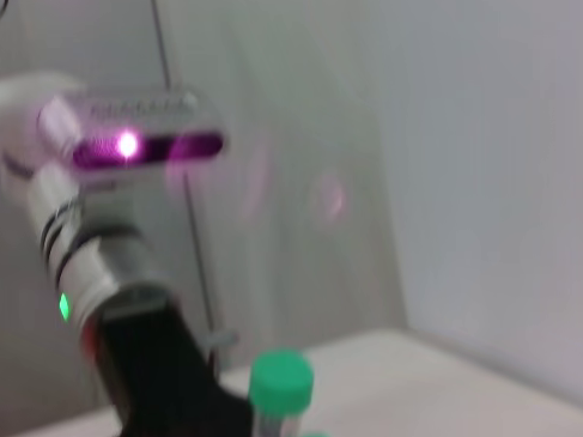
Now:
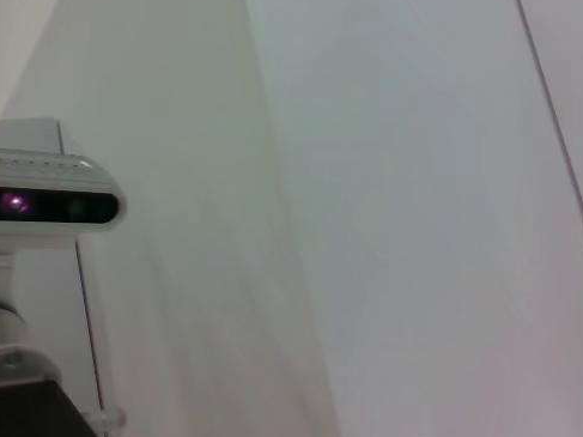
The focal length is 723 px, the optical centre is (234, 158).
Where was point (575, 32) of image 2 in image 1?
out of view
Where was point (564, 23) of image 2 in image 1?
out of view
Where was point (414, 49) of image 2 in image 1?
out of view
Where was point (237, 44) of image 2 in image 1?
out of view
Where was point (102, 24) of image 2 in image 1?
out of view
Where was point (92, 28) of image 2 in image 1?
out of view
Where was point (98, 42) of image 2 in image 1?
out of view
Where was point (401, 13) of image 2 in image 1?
out of view
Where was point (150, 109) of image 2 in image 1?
out of view
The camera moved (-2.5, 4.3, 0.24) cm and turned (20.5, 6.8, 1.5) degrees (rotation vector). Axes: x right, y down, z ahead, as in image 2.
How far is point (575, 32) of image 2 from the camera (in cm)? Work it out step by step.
In image 1: out of view, so can't triangulate
Estimated depth: about 56.7 cm
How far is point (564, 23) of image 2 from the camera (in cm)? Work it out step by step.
In image 1: out of view, so can't triangulate
Estimated depth: about 57.6 cm
